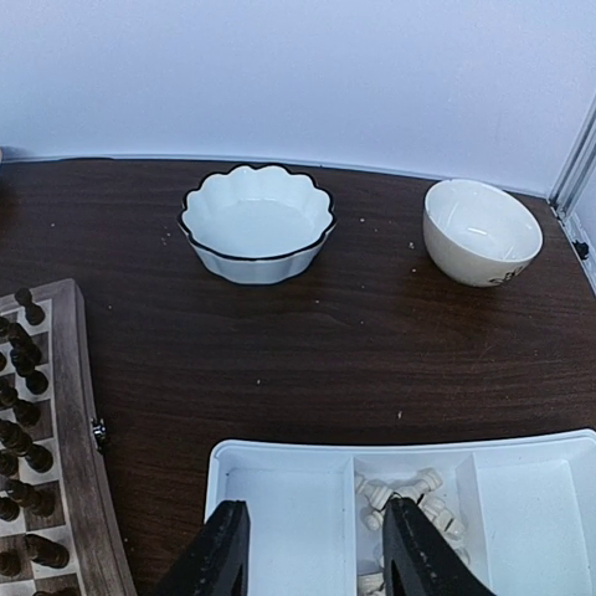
fingertip advance needed to reach the white tray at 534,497 = 11.1 cm
camera range to the plain white bowl at 256,224 = 40.8 cm
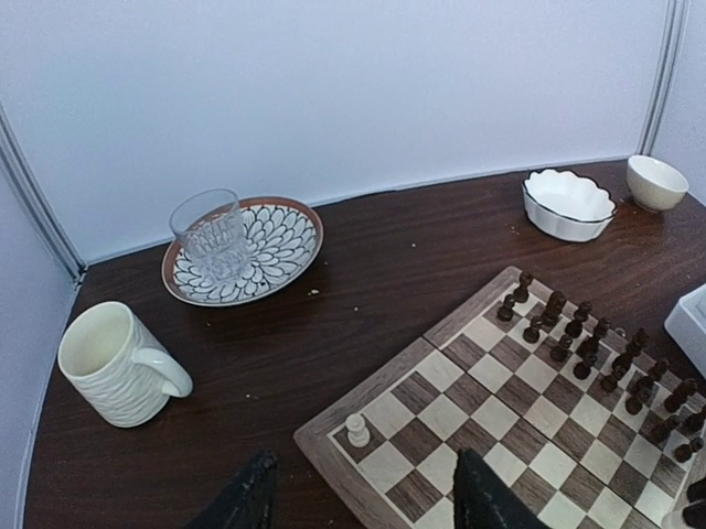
fingertip advance needed to reach the board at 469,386 = 16.3 cm
camera range to the patterned plate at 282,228 = 48.8 cm
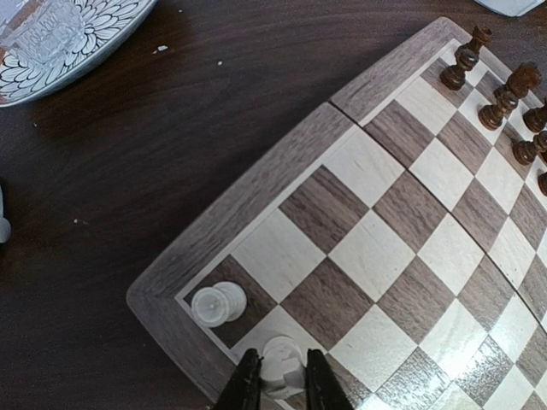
fingertip advance needed to reach the board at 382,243 = 4.5 cm
camera range to the patterned plate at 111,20 = 18.7 cm
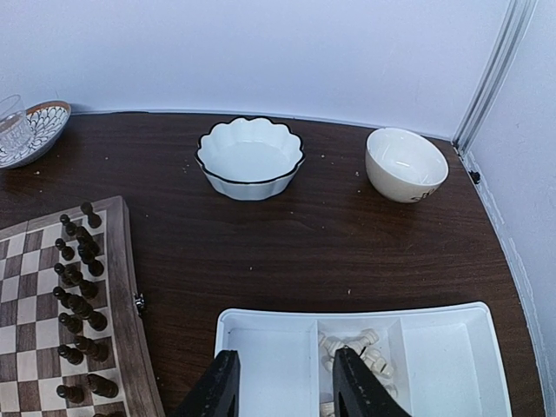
fingertip advance needed to reach the plain white bowl at 406,165 = 33.2 cm
camera range to the white tray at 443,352 = 25.0 cm
